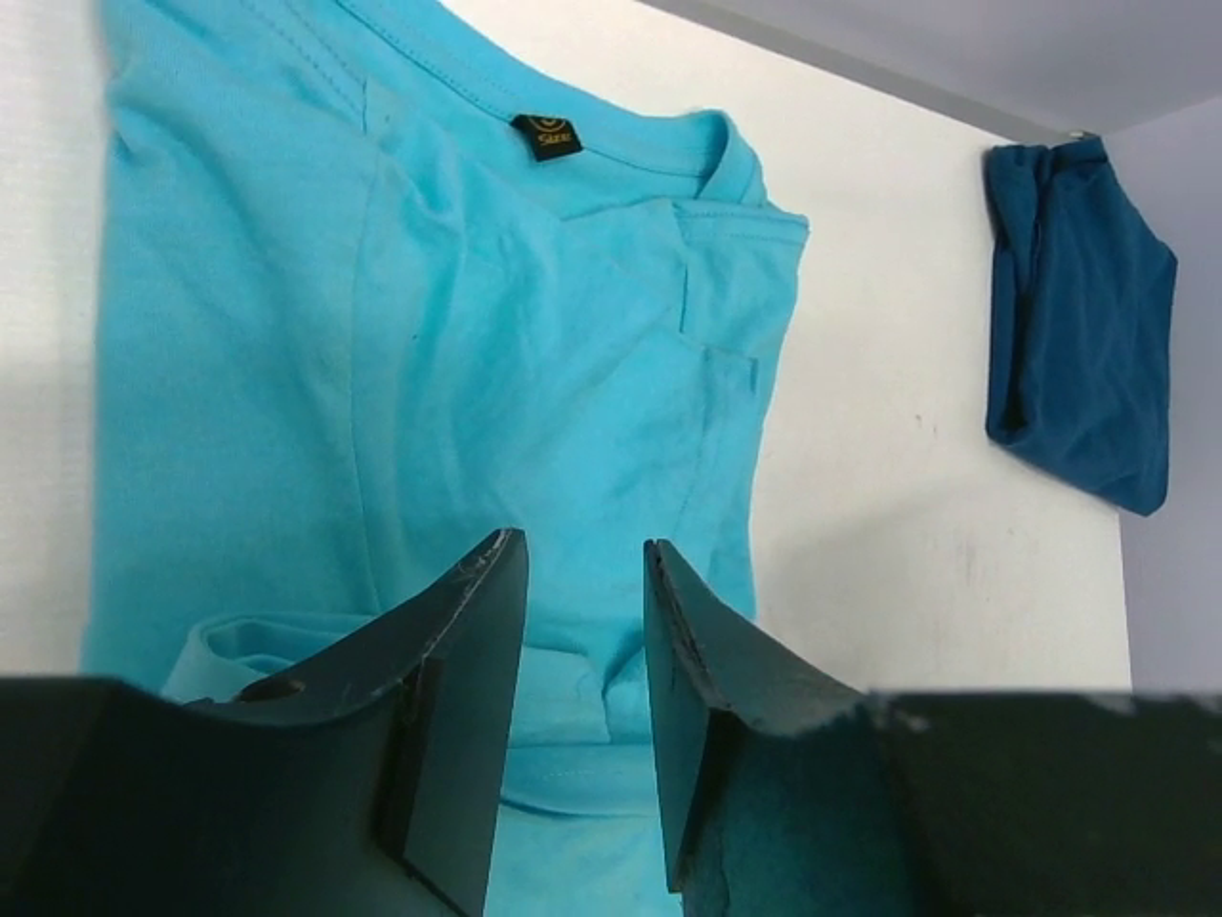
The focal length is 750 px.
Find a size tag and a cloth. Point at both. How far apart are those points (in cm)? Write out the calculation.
Size tag: at (554, 138), depth ≈ 23.6 cm
Cloth: at (1083, 276), depth ≈ 46.8 cm
Gap in the image plane ≈ 31.7 cm
Depth gap = 46.8 - 23.6 = 23.2 cm
Distance = √(gap in the image plane² + depth gap²) = √(31.7² + 23.2²) = 39.3 cm
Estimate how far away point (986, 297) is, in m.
0.44
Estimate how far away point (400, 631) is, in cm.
9.3
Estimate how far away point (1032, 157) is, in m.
0.45
